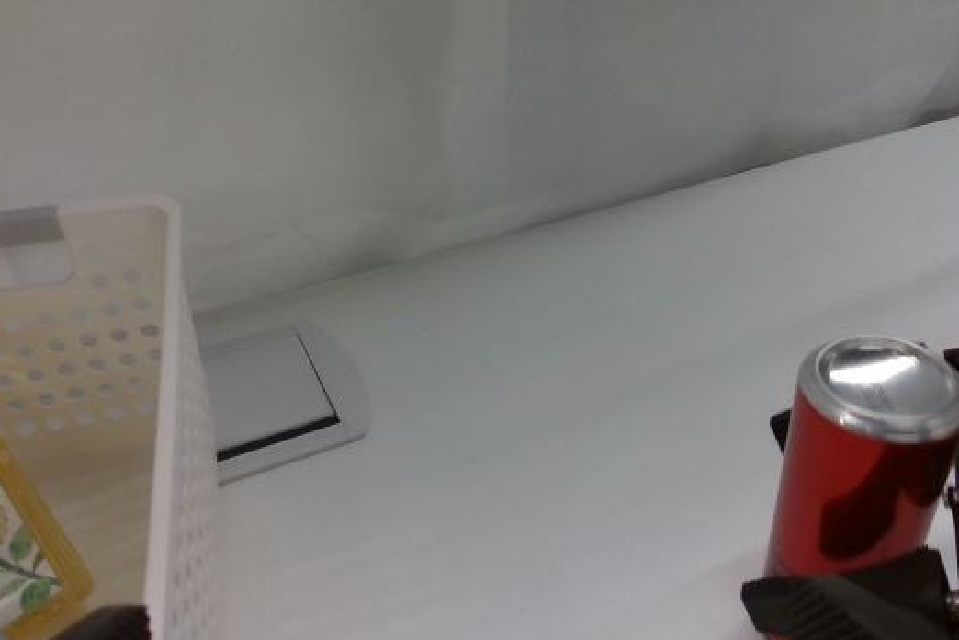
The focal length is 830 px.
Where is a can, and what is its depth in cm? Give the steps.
Pixel: (858, 468)
Opposite edges: (857, 567), (889, 339)
Apparent size = sqrt((889 - 857)**2 + (567 - 339)**2) = 230 px
Actual size ~ 8.3 cm
Distance from the camera = focal length * actual size / apparent size = 830 * 8.3 / 230 = 30.0 cm
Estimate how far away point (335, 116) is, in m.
0.51
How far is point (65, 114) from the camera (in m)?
0.44
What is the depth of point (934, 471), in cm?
27.3
